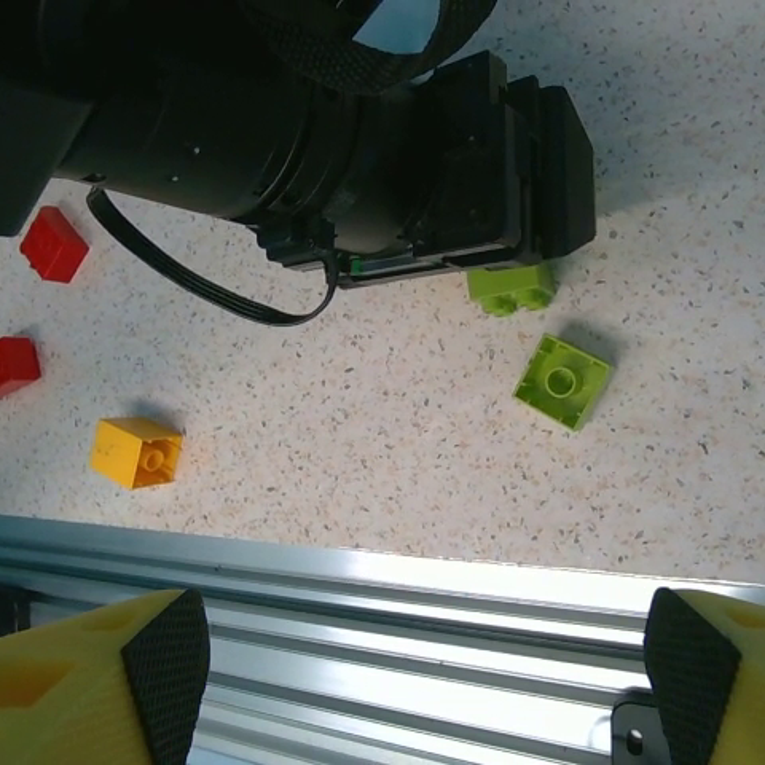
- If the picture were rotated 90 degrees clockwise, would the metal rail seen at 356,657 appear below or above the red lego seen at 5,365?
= below
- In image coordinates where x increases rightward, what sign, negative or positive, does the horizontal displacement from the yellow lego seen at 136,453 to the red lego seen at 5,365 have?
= negative
